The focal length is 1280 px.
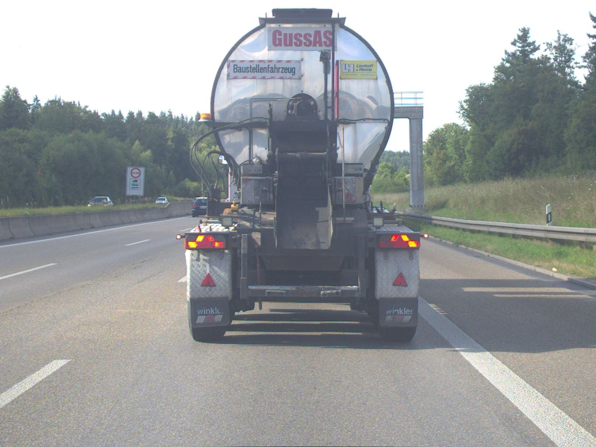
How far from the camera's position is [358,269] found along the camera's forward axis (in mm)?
13447

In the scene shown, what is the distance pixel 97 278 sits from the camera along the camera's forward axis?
23920 mm

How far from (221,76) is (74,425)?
18.3 ft

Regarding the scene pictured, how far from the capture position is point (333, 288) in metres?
13.5

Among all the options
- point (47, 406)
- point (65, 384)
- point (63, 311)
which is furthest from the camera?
point (63, 311)

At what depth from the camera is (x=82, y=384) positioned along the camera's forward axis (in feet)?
34.1

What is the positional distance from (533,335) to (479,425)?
19.2 feet

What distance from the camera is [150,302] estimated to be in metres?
18.7

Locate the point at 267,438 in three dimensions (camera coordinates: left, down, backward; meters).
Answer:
(0.20, 1.37, -8.19)

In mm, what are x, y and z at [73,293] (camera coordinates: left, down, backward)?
(3565, 1106, -20326)

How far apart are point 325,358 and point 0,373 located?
121 inches

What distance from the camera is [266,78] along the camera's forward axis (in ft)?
44.9

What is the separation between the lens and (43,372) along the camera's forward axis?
11075mm

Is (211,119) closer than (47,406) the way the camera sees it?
No

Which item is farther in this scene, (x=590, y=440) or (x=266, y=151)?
(x=266, y=151)

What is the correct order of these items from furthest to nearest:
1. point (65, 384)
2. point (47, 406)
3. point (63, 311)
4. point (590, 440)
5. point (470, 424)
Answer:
point (63, 311), point (65, 384), point (47, 406), point (470, 424), point (590, 440)

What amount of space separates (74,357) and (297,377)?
100 inches

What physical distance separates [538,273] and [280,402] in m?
17.5

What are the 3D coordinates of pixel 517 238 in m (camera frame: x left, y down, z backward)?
(-6.67, 0.47, -38.74)

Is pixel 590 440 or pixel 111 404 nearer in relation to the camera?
pixel 590 440

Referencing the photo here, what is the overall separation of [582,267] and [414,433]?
1868 centimetres

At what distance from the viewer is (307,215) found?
13.4 metres

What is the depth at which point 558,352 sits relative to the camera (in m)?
12.9
